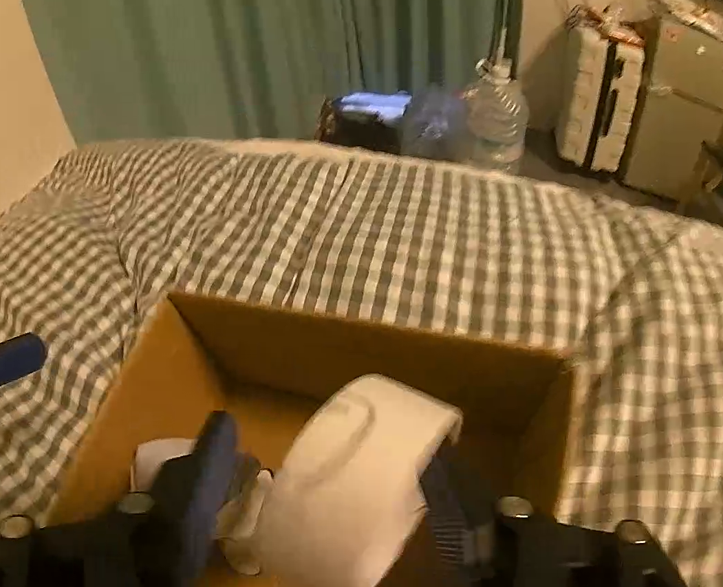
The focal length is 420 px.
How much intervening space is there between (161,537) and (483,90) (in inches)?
61.15

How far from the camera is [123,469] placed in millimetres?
196

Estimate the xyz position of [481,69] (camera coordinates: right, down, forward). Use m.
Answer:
(0.457, -0.827, 1.373)

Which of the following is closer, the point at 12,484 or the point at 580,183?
the point at 12,484

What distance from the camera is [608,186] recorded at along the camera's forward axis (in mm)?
1557

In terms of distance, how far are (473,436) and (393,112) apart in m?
1.92

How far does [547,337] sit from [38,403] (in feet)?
1.28

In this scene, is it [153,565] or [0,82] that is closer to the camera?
[153,565]

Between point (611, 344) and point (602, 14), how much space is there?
1786mm

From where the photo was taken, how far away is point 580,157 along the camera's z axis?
1549 mm

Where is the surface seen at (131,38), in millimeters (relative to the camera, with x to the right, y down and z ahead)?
(-553, -649, 805)

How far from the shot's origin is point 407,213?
37.3 cm

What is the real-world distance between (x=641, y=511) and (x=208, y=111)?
4.518 ft

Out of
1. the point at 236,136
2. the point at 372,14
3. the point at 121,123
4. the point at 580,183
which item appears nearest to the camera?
the point at 121,123

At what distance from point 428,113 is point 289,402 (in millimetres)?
1603

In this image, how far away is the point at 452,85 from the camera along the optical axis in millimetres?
1979

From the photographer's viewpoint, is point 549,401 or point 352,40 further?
point 352,40

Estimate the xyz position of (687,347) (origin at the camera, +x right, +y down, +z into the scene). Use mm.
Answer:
(225, 33, 226)

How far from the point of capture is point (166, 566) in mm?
63

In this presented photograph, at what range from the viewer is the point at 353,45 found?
1.93 meters

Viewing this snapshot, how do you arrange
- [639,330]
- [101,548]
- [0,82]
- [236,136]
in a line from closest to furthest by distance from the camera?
[101,548]
[639,330]
[0,82]
[236,136]

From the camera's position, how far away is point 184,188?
1.499 feet

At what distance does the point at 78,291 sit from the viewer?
33.0 cm
